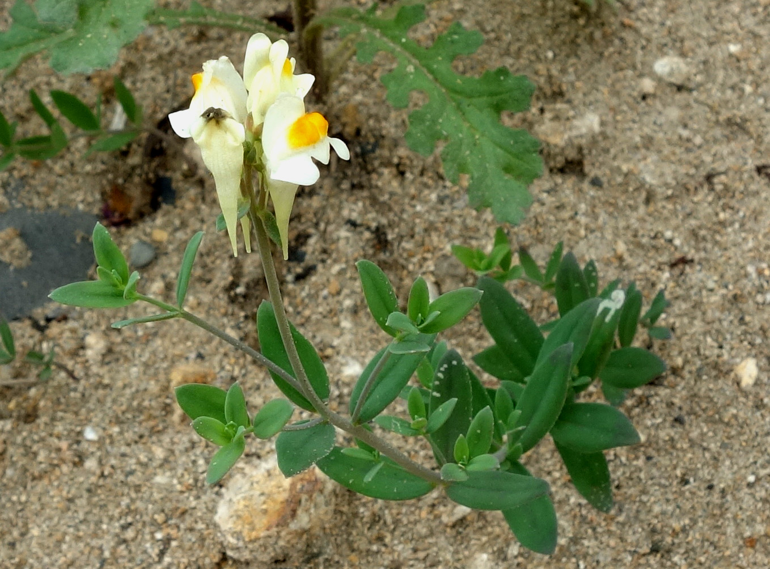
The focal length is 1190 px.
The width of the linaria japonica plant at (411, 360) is 92 mm.
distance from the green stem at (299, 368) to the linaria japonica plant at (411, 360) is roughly 26 mm
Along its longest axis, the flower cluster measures 28 mm.
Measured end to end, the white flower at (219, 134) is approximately 24 mm.
